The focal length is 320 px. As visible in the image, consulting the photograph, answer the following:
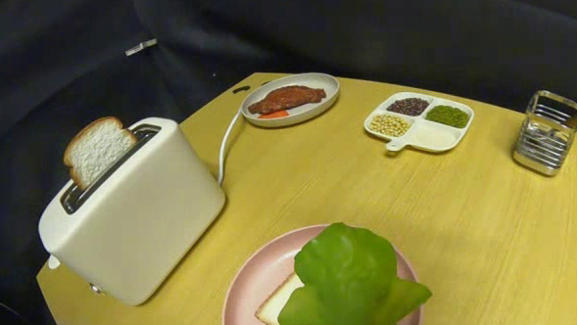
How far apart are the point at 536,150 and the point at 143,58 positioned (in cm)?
103.9

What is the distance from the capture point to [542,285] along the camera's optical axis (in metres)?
0.229

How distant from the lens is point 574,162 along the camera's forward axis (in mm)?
344

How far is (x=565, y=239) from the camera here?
0.259 metres

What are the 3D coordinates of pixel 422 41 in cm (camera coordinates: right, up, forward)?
(23.7, 28.9, 55.6)

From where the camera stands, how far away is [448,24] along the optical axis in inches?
19.58

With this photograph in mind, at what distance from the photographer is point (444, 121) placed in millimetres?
466

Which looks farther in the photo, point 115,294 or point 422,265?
point 115,294

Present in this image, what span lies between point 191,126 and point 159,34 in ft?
1.545

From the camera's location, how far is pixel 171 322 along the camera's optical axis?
32.7 cm

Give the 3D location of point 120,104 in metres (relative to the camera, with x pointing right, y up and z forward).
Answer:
(-0.521, 0.237, 0.885)

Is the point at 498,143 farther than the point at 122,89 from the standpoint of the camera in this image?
No

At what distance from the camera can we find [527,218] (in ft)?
0.980

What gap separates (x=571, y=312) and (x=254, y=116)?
0.613m

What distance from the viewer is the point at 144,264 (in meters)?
0.346

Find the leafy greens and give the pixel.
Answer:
(352, 293)

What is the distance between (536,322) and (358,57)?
0.655 metres

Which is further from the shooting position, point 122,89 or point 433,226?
point 122,89
